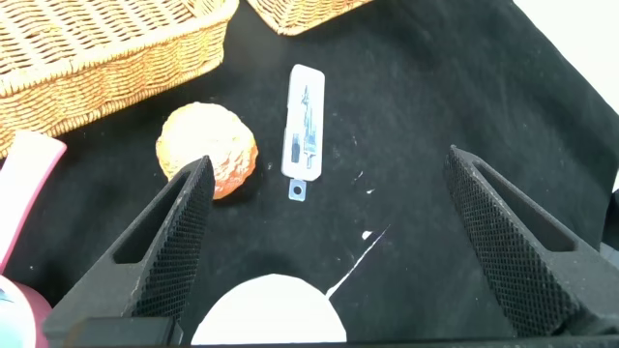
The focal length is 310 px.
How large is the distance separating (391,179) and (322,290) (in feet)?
0.457

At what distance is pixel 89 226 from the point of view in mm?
214

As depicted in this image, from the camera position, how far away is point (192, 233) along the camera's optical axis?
0.102m

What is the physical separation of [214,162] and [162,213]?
0.127 meters

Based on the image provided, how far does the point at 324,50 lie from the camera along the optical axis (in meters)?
0.371

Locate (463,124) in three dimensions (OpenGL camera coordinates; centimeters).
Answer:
(21.2, 6.4, -41.2)

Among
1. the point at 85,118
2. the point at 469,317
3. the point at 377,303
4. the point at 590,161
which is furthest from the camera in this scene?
the point at 590,161

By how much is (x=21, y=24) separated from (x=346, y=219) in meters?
0.309

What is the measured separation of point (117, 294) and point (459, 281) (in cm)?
32.1

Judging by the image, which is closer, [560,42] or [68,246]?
[68,246]

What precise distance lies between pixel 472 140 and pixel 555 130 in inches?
8.02

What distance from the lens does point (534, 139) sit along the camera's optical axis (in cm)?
46.1

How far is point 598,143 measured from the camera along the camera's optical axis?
52.8 cm

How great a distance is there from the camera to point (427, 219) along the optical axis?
325 mm

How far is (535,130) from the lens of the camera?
1.551 feet

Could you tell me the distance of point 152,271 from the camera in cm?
7.3

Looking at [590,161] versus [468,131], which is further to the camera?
[590,161]

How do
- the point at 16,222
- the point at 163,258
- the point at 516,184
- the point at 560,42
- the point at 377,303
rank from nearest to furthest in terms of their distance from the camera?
the point at 163,258
the point at 16,222
the point at 377,303
the point at 516,184
the point at 560,42

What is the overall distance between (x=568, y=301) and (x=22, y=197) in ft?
0.742

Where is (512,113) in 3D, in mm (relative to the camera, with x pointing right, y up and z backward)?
(313, 89, -465)

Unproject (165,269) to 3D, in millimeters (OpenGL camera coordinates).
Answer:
(-36, -25, -80)

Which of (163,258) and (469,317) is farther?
(469,317)

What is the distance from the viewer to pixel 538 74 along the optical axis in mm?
541
